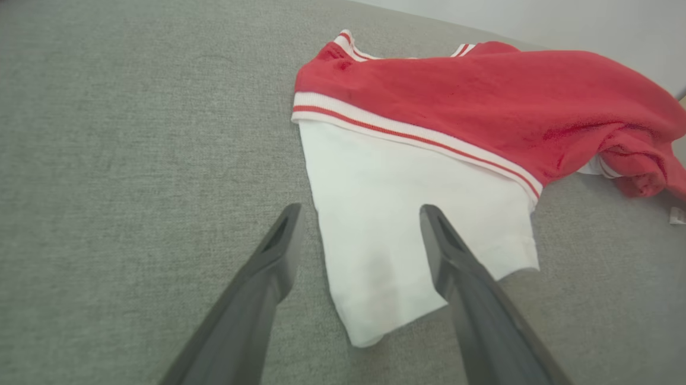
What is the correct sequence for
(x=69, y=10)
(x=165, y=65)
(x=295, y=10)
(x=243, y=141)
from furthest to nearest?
(x=295, y=10)
(x=69, y=10)
(x=165, y=65)
(x=243, y=141)

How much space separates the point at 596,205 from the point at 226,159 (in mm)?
243

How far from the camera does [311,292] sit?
12.0 centimetres

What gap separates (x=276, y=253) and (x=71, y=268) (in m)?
0.08

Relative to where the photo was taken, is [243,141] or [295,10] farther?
[295,10]

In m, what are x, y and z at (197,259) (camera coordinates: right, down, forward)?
(-0.057, 0.026, 0.115)

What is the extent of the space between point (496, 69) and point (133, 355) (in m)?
0.25

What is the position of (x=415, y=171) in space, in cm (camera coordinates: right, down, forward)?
(4.0, -1.2, 15.8)

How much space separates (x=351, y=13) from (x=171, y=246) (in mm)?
301

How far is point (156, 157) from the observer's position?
5.31 inches

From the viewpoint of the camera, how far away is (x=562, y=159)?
186 mm

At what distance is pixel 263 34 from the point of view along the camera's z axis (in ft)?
0.72

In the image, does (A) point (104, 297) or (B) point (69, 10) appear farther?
(B) point (69, 10)

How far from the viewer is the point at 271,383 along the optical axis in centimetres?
10.1

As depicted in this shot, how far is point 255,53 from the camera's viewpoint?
0.20 m

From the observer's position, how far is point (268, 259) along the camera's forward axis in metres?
0.08

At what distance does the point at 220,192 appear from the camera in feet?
0.43

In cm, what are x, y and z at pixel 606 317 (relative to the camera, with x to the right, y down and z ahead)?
(14.2, 6.8, 14.9)

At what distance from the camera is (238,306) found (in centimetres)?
6.9

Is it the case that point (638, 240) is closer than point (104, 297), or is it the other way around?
point (104, 297)

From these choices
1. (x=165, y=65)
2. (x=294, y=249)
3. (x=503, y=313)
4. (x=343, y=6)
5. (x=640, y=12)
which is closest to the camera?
(x=503, y=313)

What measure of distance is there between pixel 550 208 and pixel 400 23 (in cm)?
25.6

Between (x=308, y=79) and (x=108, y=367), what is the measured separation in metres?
0.15
